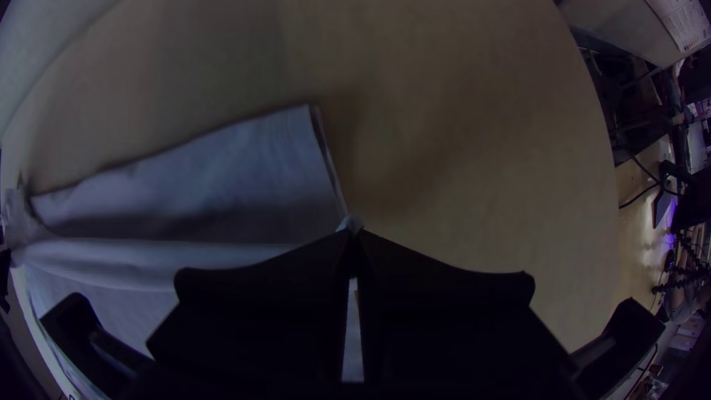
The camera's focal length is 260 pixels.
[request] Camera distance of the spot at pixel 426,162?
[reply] Its depth is about 15.2 cm.
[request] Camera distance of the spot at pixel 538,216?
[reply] Its depth is about 15.4 cm.
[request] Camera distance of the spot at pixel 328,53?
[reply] Its depth is about 15.5 cm.
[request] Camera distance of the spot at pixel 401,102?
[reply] Its depth is about 15.5 cm.
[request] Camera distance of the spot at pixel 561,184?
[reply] Its depth is about 15.8 cm.
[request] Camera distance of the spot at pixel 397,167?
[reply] Its depth is about 15.0 cm.
